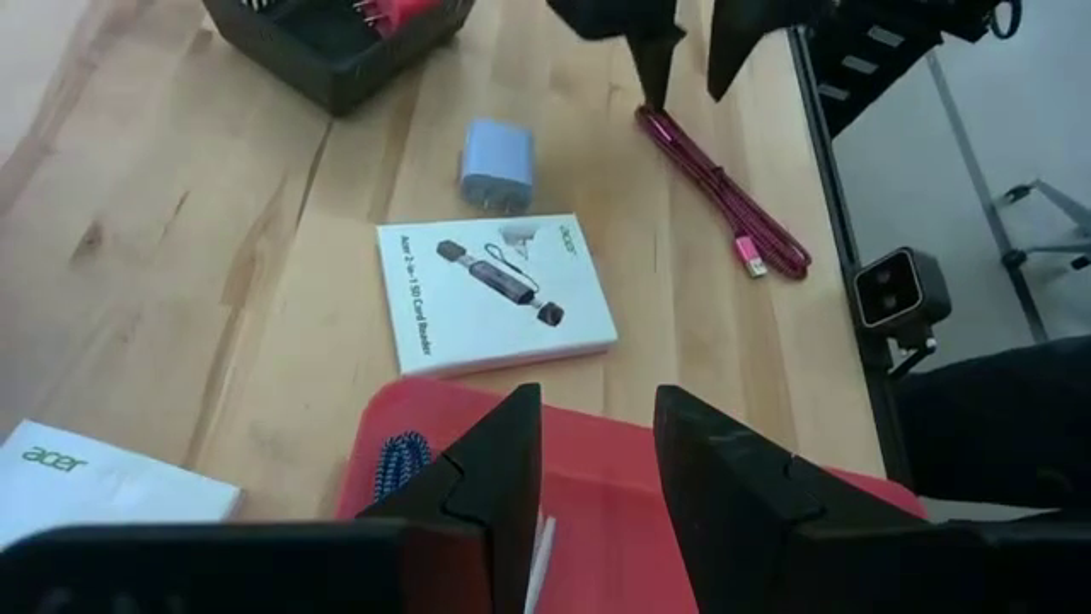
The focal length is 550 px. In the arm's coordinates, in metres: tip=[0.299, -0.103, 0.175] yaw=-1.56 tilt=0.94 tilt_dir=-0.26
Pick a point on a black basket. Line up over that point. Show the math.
Black basket: pixel (304, 50)
Spot straight below the gripper: (444, 539)
Error right in the image: about -0.106 m
Error up in the image: about 0.224 m
Image right, in the arm's axes = (cos(yaw), sin(yaw)) = (cos(-1.56), sin(-1.56)) = (0.011, -1.000)
Image up, in the arm's axes = (-sin(yaw), cos(yaw)) = (1.000, 0.011)
Move = error right * image right + error up * image up = -0.106 * (0.011, -1.000) + 0.224 * (1.000, 0.011) = (0.223, 0.108) m
New position = tip + move = (0.299, -0.103) + (0.223, 0.108) = (0.522, 0.005) m
Length of the move = sqrt(0.223^2 + 0.108^2) = 0.248 m
Lined up before moving (within 0.02 m)? 0.248 >= 0.02, so no
